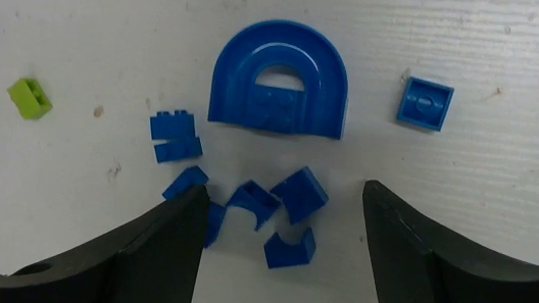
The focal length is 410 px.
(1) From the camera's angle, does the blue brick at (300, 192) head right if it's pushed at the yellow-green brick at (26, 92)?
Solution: No
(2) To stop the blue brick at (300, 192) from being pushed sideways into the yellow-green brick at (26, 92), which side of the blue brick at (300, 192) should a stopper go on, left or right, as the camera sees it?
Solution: Left
